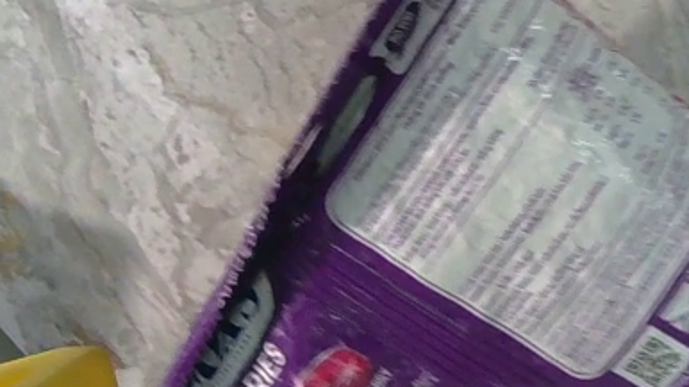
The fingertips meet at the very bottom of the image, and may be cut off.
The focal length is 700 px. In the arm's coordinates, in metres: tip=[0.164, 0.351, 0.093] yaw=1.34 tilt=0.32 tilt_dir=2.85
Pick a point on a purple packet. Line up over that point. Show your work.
Purple packet: pixel (509, 312)
Spot straight below the gripper: (449, 284)
Offset right in the picture ≈ 0.011 m
Offset up in the picture ≈ -0.006 m
Picture right, in the arm's axes = (cos(yaw), sin(yaw)) = (cos(1.34), sin(1.34)) = (0.229, 0.973)
Picture up, in the arm's axes = (-sin(yaw), cos(yaw)) = (-0.973, 0.229)
Move = offset right × picture right + offset up × picture up = 0.011 × (0.229, 0.973) + (-0.006) × (-0.973, 0.229) = (0.008, 0.009) m
New position = tip + move = (0.164, 0.351) + (0.008, 0.009) = (0.172, 0.360) m
Length of the move = √(0.008² + 0.009²) = 0.012 m
Already lined up (within 0.02 m)? 0.012 < 0.02, so yes
